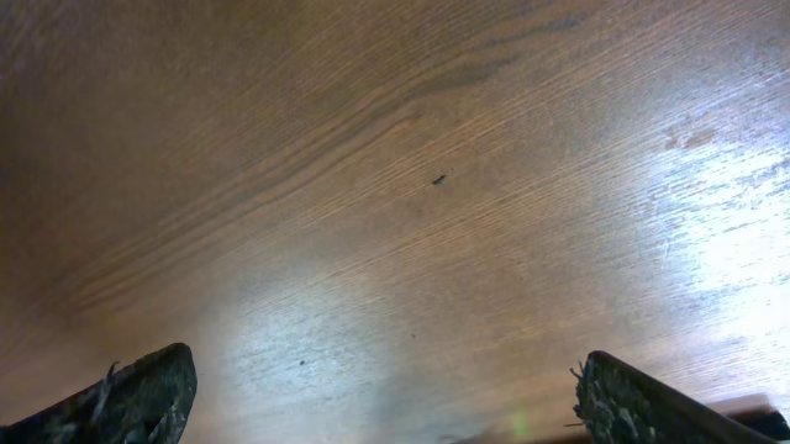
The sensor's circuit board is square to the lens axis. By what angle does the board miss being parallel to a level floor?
approx. 30 deg
